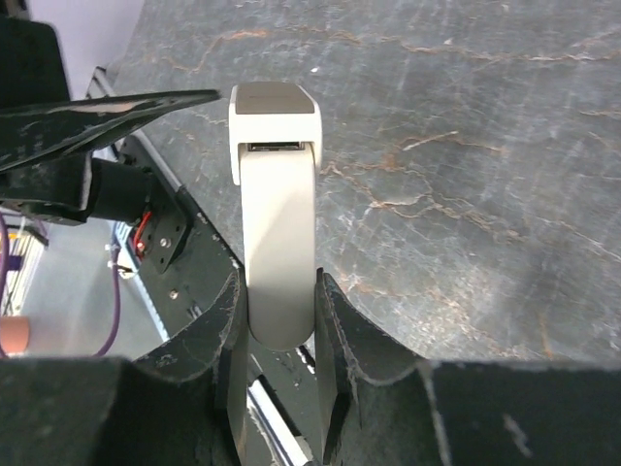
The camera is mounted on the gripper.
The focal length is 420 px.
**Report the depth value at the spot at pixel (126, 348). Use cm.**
Estimated at 45.8 centimeters.

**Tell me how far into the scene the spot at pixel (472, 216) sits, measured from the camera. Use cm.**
The depth is 22.8 centimeters.

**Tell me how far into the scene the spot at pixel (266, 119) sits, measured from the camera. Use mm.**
Depth: 120 millimeters.

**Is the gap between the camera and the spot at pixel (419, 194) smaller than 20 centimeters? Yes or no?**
no

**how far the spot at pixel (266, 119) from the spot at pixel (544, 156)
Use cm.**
The distance is about 15.4 centimeters.

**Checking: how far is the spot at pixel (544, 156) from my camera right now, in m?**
Looks like 0.208 meters.

